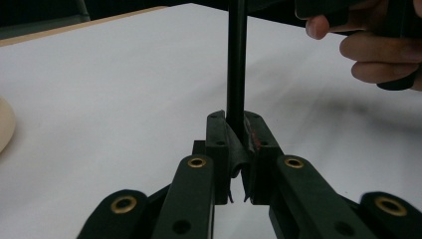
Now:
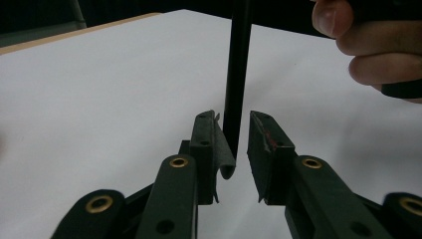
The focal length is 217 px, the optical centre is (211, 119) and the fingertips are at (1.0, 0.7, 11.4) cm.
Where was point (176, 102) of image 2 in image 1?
[184, 94]
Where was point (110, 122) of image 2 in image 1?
[122, 113]
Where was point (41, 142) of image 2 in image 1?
[56, 129]
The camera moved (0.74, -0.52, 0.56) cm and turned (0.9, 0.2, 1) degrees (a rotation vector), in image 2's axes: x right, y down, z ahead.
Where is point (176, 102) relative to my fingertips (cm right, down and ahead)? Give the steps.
Same point in image 1: (184, 94)
Lens distortion: small
Without the rotation = (184, 94) rotated by (-0.9, -0.2, -1) degrees = (183, 98)
Shift in x = 183 - 176 = 7 px, too small to triangulate
Depth by eye ≈ 23.0 cm
Right of the camera = (x - centre x) * depth / focal length = (176 - 211) * 23.0 / 217 = -3.7 cm
Down from the camera = (y - centre y) * depth / focal length = (102 - 119) * 23.0 / 217 = -1.8 cm
From the fingertips = (right, down, depth) - fingertips = (-3.7, -1.8, 23.0) - (1.0, 0.7, 11.4) = (-4.7, -2.5, 11.6) cm
If I closed now, would that point be between the fingertips? no
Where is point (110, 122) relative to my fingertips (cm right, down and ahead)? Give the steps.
Same point in image 1: (122, 113)
Lens distortion: small
Without the rotation = (122, 113) rotated by (-0.9, -0.2, -1) degrees = (121, 118)
Shift in x = 121 - 110 = 11 px
Pixels from centre = 121 - 211 = -90 px
Depth = (focal length * move right - pixels from centre * move ahead) / shift = (217 * 0.74 - (-90) * 0.56) / 11 = (160.58 - (-50.4)) / 11 = 210.98 / 11 = 19.2 cm
Right of the camera = (x - centre x) * depth / focal length = (110 - 211) * 19.2 / 217 = -8.9 cm
Down from the camera = (y - centre y) * depth / focal length = (122 - 119) * 19.2 / 217 = 0.3 cm
From the fingertips = (right, down, depth) - fingertips = (-8.9, 0.3, 19.2) - (1.0, 0.7, 11.4) = (-9.9, -0.4, 7.8) cm
If I closed now, would that point be between the fingertips? no
